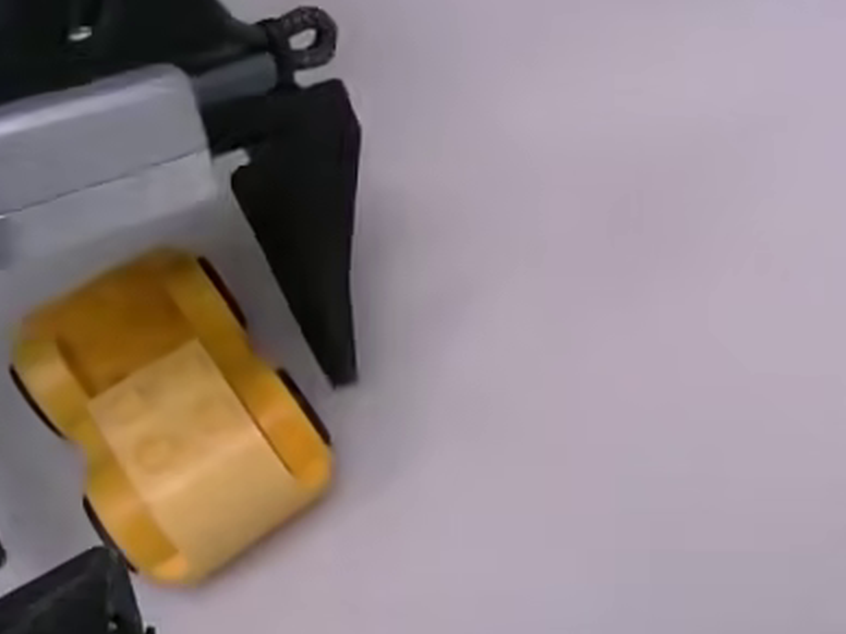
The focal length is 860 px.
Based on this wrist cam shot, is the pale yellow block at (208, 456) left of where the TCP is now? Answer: Yes.
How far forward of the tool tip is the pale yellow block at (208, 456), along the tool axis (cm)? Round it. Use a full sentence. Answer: The axial distance from the jaws to the pale yellow block at (208, 456) is 10 cm.
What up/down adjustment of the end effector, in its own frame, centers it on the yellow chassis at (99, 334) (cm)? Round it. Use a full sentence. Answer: In the tool frame, the vertical correction needed to align with the yellow chassis at (99, 334) is 4 cm down.
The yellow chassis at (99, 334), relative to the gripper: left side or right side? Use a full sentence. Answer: From the hand's current position, the yellow chassis at (99, 334) is to the left.
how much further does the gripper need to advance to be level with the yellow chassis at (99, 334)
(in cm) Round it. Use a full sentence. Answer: The remaining forward travel before the fingers are even with the yellow chassis at (99, 334) is 14 cm.
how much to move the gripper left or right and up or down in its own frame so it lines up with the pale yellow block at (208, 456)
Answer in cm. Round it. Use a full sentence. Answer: Aligning the claw with the pale yellow block at (208, 456) in the gripper's frame takes 9 cm left and 6 cm down.
